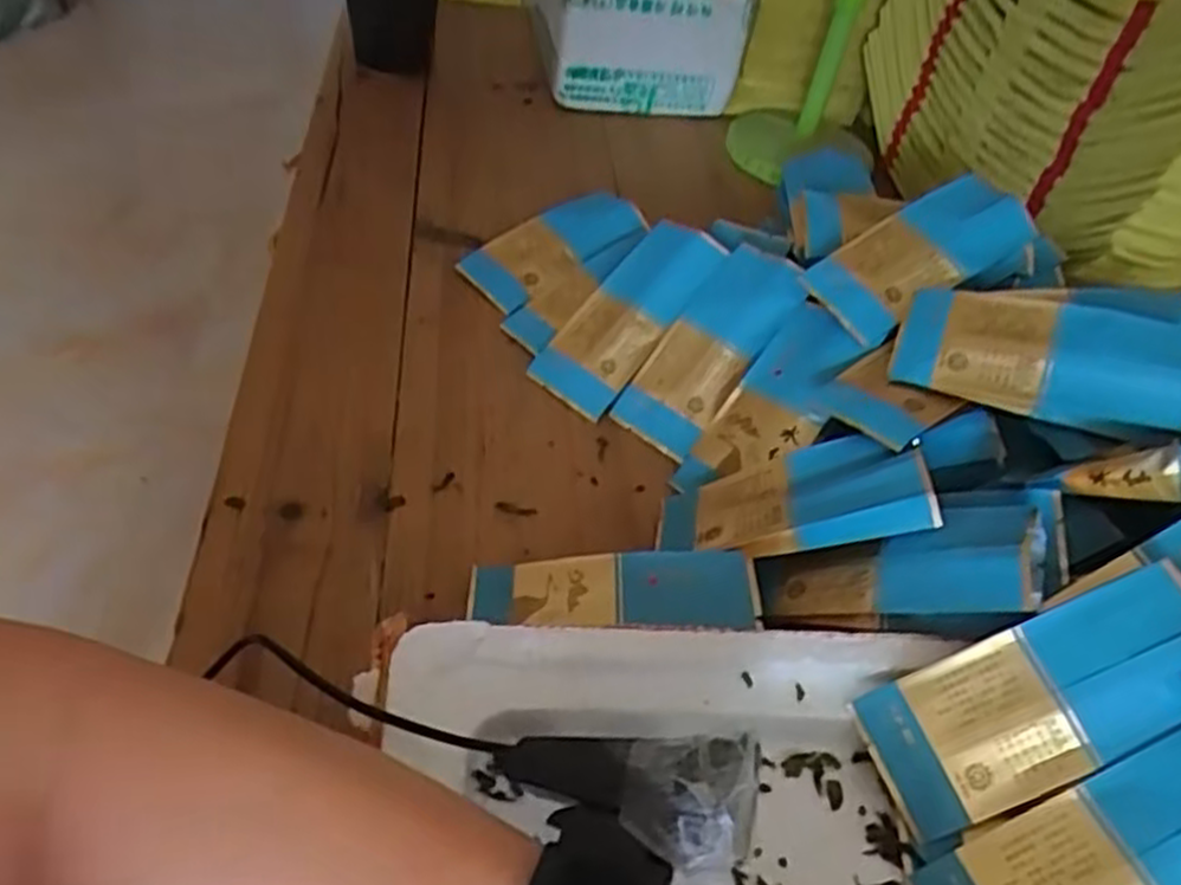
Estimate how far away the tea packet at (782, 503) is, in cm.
42.4
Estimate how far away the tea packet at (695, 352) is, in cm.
50.4
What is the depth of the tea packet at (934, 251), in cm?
48.1
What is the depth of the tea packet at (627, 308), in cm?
52.3
